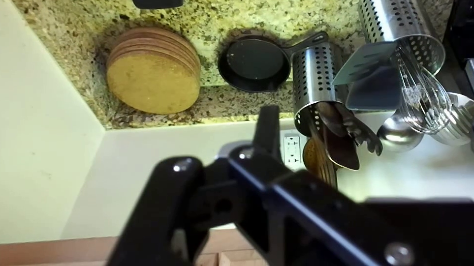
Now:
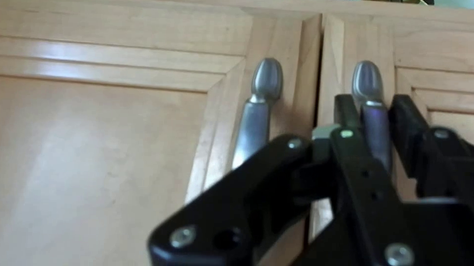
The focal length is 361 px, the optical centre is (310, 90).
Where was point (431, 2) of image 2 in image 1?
[356, 166]
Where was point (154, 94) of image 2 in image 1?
out of view
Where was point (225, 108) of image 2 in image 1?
out of view
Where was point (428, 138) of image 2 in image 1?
on the gripper
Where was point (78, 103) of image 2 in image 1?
out of view
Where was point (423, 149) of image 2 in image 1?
on the gripper
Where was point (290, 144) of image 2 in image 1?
on the gripper
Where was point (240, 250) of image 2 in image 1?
on the gripper
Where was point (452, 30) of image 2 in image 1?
hidden
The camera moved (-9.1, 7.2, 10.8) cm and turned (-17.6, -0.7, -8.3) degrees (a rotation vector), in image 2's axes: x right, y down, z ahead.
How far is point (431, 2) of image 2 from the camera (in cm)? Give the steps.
Match in image 1: (356, 166)
Lens distortion: small
With the camera's turn undone = (356, 166) rotated by (17.6, 0.7, 8.3) degrees = (356, 60)
Disparity in x = 356 - 431 = -75 px
Pixels from centre = 356 - 310 = 46 px
Depth = (focal length · move right - pixels from centre · move ahead) / disparity = (361 · (-9.1) - 46 · 10.8) / (-75) = (-3285.1 - 496.8) / (-75) = -3781.9 / (-75) = 50.4 cm
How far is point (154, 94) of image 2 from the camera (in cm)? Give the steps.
Match in image 1: out of view, so can't triangulate
Estimated depth ≈ 18.8 cm
